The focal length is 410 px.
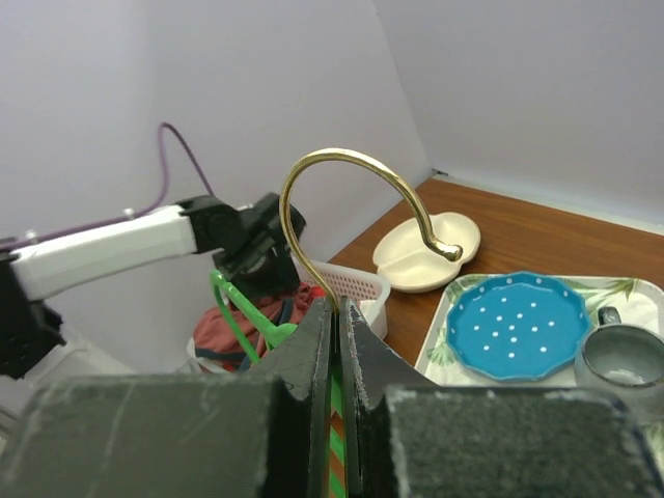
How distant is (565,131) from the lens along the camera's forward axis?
689 millimetres

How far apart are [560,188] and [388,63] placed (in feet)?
1.500

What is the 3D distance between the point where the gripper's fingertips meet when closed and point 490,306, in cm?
55.1

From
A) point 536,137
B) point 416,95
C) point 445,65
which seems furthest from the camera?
point 416,95

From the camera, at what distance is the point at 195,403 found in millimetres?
32

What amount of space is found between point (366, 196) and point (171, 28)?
0.533 metres

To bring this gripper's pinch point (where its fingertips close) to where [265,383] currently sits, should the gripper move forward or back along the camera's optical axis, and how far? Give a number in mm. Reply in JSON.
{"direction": "back", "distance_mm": 115}

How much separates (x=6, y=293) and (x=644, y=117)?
2.674 feet

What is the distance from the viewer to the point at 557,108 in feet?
2.213

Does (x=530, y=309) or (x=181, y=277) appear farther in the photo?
(x=181, y=277)

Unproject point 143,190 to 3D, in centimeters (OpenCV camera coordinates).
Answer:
(-35.6, -11.7, 73.4)

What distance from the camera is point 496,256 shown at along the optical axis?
2.410 ft

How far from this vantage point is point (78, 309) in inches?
29.14

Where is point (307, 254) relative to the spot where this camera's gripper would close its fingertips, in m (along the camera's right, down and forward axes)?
(-0.075, -0.019, 0.817)

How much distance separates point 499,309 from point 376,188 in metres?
0.484

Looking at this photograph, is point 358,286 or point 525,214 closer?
point 358,286

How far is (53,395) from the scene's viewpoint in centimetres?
3.3

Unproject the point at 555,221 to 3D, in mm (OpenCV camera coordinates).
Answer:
(391, -61, 737)

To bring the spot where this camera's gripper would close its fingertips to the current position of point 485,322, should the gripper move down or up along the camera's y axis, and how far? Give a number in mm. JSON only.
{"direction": "down", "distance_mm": 85}

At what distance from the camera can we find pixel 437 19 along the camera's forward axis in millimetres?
751

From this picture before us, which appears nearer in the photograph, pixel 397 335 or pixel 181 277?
pixel 397 335

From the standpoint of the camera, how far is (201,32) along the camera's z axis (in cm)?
70.2

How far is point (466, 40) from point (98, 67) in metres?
0.627

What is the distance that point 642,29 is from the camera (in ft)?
1.681

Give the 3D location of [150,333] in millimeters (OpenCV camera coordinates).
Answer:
(-386, 160, 828)

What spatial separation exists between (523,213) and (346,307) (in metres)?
0.758

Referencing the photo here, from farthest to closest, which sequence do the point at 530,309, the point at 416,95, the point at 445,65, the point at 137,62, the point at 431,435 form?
the point at 416,95, the point at 445,65, the point at 137,62, the point at 530,309, the point at 431,435
